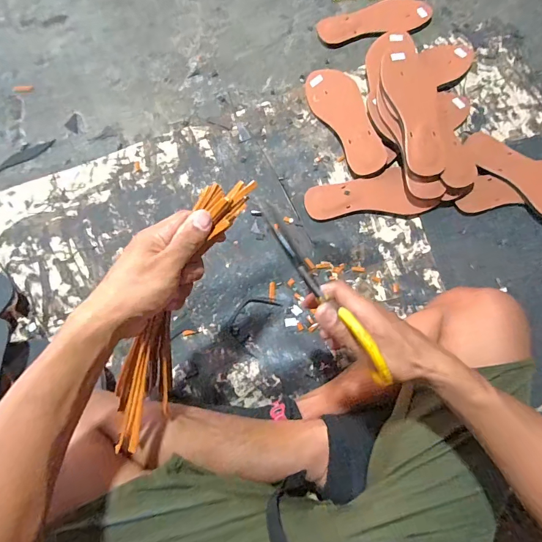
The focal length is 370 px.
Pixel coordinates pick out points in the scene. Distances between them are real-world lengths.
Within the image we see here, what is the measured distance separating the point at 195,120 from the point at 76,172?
23.9 cm

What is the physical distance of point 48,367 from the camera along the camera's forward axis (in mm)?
294

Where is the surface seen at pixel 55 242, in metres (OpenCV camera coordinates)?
(-0.367, -0.053, 0.670)

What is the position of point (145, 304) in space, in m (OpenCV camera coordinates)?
(-0.105, 0.026, 0.329)

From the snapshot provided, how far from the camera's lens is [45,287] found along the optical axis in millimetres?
658

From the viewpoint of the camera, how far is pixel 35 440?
28.7 centimetres

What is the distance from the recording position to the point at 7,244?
672mm

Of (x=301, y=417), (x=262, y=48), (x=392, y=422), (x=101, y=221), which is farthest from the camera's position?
(x=262, y=48)

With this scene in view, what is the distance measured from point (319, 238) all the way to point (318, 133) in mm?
213

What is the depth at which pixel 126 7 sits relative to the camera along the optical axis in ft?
2.768

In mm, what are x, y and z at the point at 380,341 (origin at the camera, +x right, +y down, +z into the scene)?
(108, 67, 356)

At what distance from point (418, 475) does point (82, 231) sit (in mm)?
633

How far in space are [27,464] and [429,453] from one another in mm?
400

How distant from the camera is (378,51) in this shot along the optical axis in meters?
0.629

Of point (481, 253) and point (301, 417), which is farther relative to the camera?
point (481, 253)

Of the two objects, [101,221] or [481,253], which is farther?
[101,221]

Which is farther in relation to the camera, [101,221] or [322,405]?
[101,221]

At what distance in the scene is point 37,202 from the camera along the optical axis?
27.10 inches

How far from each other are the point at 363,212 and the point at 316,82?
27.5 cm

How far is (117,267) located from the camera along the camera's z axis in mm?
330

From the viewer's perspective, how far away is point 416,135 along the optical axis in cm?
59.5

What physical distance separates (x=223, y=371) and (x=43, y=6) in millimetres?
899

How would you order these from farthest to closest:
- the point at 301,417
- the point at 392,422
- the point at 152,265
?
the point at 301,417
the point at 392,422
the point at 152,265
